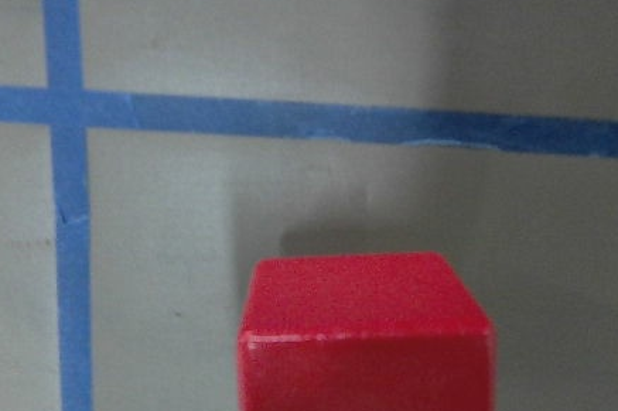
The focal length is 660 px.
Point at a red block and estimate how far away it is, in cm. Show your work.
Position in the image: (366, 353)
Edge pixels: (241, 407), (492, 398)
Size in the image = √((492 - 241)² + (407 - 398)²) = 251 px
Real size ≈ 5.0 cm
Depth = focal length · real size / size in the image = 660 · 5.0 / 251 = 13.1 cm
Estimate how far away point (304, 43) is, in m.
0.177
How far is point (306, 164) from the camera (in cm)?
18.4
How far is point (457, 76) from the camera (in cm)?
17.7
